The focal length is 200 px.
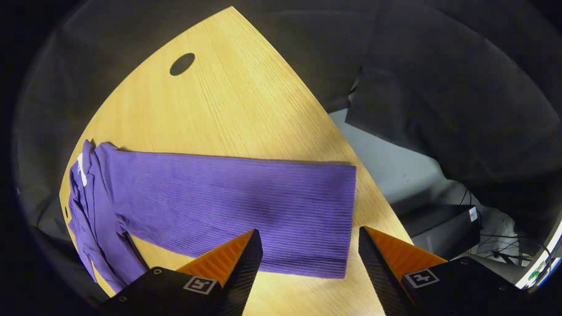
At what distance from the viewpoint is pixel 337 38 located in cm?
46.1

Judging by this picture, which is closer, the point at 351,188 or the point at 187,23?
the point at 351,188

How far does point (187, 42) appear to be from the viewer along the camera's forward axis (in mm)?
302

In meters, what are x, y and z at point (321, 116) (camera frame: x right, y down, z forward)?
(0.042, -0.050, 0.199)

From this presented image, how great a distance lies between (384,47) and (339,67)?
0.623 ft

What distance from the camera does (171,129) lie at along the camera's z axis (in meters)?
0.25

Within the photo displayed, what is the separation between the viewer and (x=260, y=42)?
0.25m

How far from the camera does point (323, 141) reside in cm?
19.3

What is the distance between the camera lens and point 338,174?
178 millimetres

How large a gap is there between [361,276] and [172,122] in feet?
1.04

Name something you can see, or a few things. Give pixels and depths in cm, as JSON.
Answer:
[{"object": "light wooden table", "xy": [252, 85], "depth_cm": 23.0}]

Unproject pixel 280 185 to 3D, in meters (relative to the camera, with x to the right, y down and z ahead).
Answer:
(-0.001, 0.030, 0.189)

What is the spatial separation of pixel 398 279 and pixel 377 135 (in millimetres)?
983

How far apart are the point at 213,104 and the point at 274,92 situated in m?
0.08

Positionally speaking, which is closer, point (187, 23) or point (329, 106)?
point (187, 23)

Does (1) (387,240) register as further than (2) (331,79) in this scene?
No

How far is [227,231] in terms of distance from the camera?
193 mm

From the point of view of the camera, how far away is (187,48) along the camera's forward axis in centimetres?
29.4
